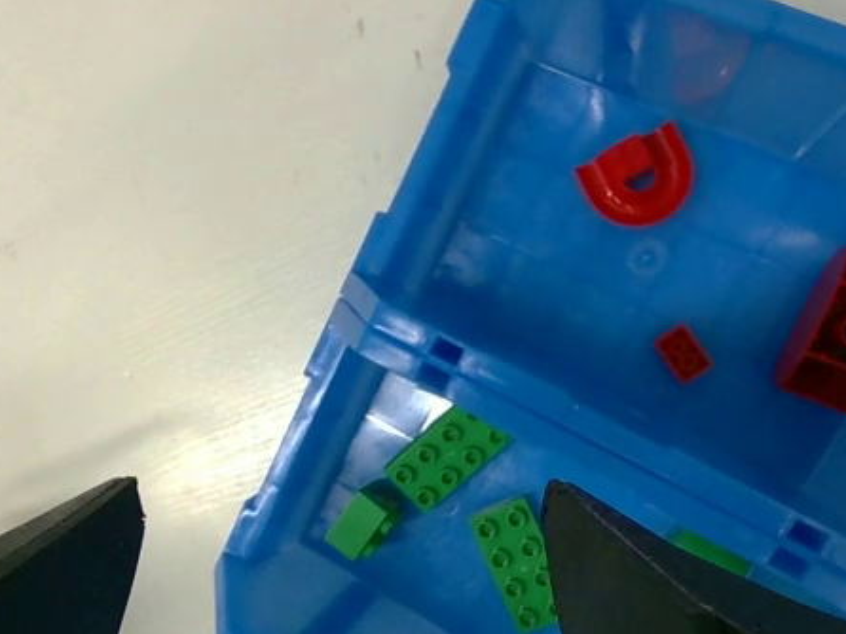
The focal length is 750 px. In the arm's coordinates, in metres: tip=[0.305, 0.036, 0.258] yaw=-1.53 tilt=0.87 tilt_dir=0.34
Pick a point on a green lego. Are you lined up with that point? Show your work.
Green lego: pixel (458, 445)
Spot straight below the gripper: (516, 418)
Error right in the picture: about -0.027 m
Error up in the picture: about -0.013 m
Picture right, in the arm's axes = (cos(yaw), sin(yaw)) = (cos(-1.53), sin(-1.53)) = (0.041, -0.999)
Picture up, in the arm's axes = (-sin(yaw), cos(yaw)) = (0.999, 0.041)
Move = error right * picture right + error up * picture up = -0.027 * (0.041, -0.999) + (-0.013) * (0.999, 0.041) = (-0.014, 0.026) m
Target = tip + move = (0.305, 0.036) + (-0.014, 0.026) = (0.291, 0.062) m
Length of the move = sqrt((-0.014)^2 + 0.026^2) = 0.030 m
Lined up (within 0.02 m)? 0.030 >= 0.02, so no
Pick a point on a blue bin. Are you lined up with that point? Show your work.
Blue bin: pixel (496, 298)
Spot straight below the gripper: (516, 418)
Error right in the picture: about -0.011 m
Error up in the picture: about 0.060 m
Picture right, in the arm's axes = (cos(yaw), sin(yaw)) = (cos(-1.53), sin(-1.53)) = (0.041, -0.999)
Picture up, in the arm's axes = (-sin(yaw), cos(yaw)) = (0.999, 0.041)
Move = error right * picture right + error up * picture up = -0.011 * (0.041, -0.999) + 0.060 * (0.999, 0.041) = (0.059, 0.013) m
Target = tip + move = (0.305, 0.036) + (0.059, 0.013) = (0.364, 0.049) m
Length of the move = sqrt(0.059^2 + 0.013^2) = 0.060 m
Lined up (within 0.02 m)? 0.060 >= 0.02, so no
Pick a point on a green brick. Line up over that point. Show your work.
Green brick: pixel (370, 517)
Spot straight below the gripper: (516, 418)
Error right in the picture: about -0.065 m
Error up in the picture: about -0.048 m
Picture right, in the arm's axes = (cos(yaw), sin(yaw)) = (cos(-1.53), sin(-1.53)) = (0.041, -0.999)
Picture up, in the arm's axes = (-sin(yaw), cos(yaw)) = (0.999, 0.041)
Move = error right * picture right + error up * picture up = -0.065 * (0.041, -0.999) + (-0.048) * (0.999, 0.041) = (-0.051, 0.063) m
Target = tip + move = (0.305, 0.036) + (-0.051, 0.063) = (0.254, 0.099) m
Length of the move = sqrt((-0.051)^2 + 0.063^2) = 0.081 m
Lined up before moving (within 0.02 m)? 0.081 >= 0.02, so no
